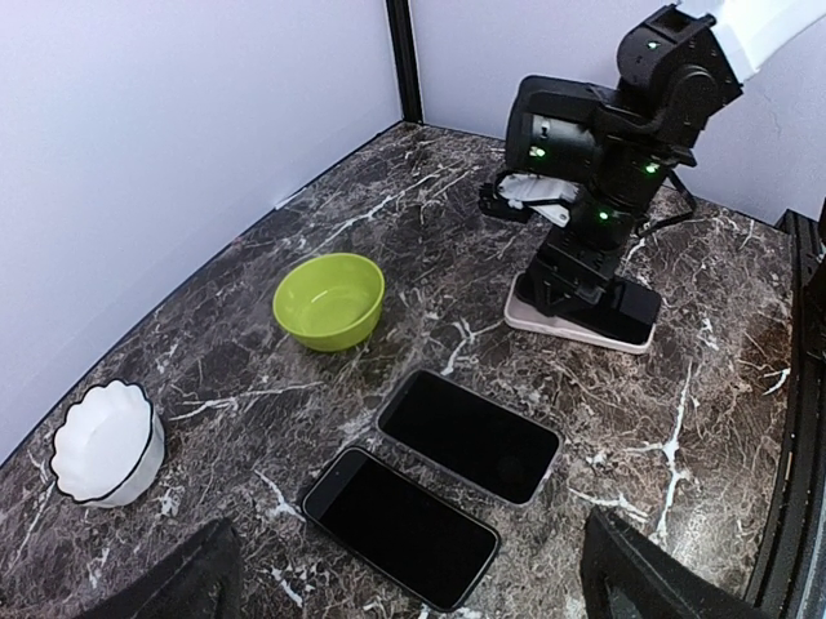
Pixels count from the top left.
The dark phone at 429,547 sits 9.4 in from the gripper's fingertips.
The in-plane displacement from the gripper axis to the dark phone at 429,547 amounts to 0.6 in right and 7.6 in down.
